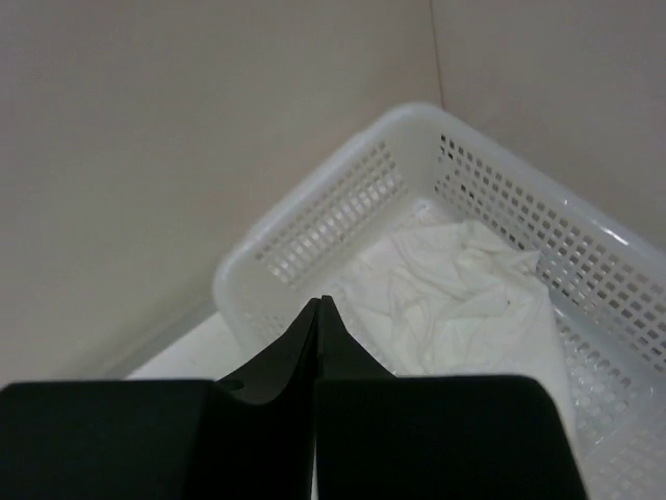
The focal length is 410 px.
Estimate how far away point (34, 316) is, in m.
0.37
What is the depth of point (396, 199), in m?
0.43
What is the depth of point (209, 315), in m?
0.48
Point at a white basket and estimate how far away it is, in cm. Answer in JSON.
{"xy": [419, 156], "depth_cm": 39.4}
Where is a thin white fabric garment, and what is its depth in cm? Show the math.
Location: (447, 301)
Opposite edges: (352, 262), (561, 348)
Apparent size = √((561 - 352)² + (348 - 262)²) = 226 px
Physical size ≈ 20.5 cm
Depth = focal length · physical size / apparent size = 410 · 20.5 / 226 = 37.2 cm
